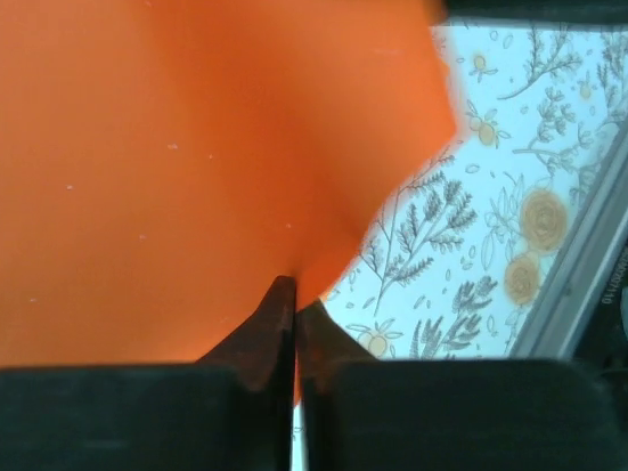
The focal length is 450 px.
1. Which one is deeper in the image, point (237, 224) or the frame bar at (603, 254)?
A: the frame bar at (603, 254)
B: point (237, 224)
A
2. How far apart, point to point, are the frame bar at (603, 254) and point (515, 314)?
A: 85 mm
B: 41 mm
A
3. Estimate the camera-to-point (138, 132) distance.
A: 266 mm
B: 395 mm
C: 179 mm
C
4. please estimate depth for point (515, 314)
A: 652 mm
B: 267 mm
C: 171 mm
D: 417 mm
B
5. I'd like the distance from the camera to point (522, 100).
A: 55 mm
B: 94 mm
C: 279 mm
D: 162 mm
C
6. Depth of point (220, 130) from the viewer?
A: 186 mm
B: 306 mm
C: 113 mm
A
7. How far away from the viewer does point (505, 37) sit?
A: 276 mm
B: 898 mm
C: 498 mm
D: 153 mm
A
